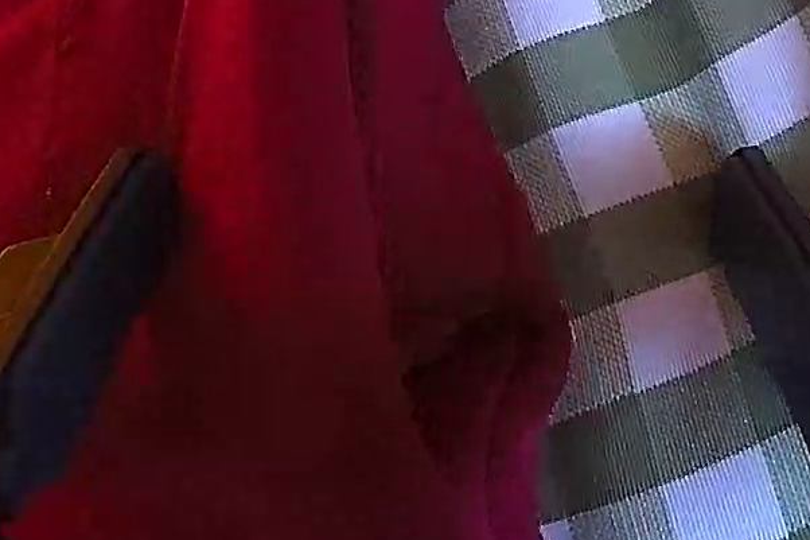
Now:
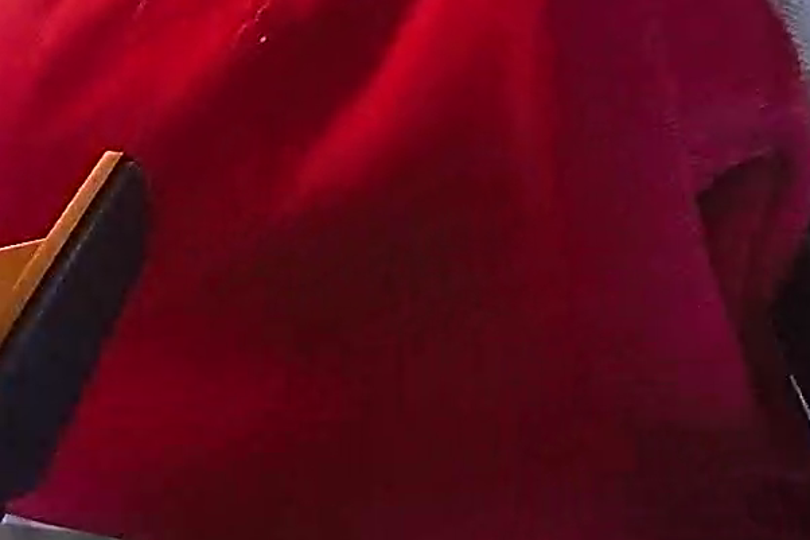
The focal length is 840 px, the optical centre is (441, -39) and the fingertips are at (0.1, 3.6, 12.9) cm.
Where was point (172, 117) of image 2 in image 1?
out of view
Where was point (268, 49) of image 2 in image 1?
[51, 199]
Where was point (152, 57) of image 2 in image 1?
out of view
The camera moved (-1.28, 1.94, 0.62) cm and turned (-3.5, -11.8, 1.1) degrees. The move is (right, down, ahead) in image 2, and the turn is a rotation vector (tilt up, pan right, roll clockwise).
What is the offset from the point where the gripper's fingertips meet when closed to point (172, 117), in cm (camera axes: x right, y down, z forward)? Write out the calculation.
In image 1: out of view, so can't triangulate
Estimated depth ~ 15.5 cm
Right of the camera ~ -5.2 cm
Down from the camera ~ 3.0 cm
From the fingertips = (right, down, depth) - fingertips = (-5.2, 3.0, 15.5) - (0.1, 3.6, 12.9) = (-5.3, -0.6, 2.6) cm
Between the fingers? no
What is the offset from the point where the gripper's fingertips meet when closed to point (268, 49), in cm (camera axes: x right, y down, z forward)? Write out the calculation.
In image 1: (51, 199)
Lens distortion: too large to triangulate
Estimated depth ~ 15.0 cm
Right of the camera = (x - centre x) * depth / focal length = (268 - 441) * 15.0 / 840 = -3.1 cm
Down from the camera = (y - centre y) * depth / focal length = (49 - (-39)) * 15.0 / 840 = 1.6 cm
From the fingertips = (right, down, depth) - fingertips = (-3.1, 1.6, 15.0) - (0.1, 3.6, 12.9) = (-3.2, -2.0, 2.1) cm
Between the fingers? no
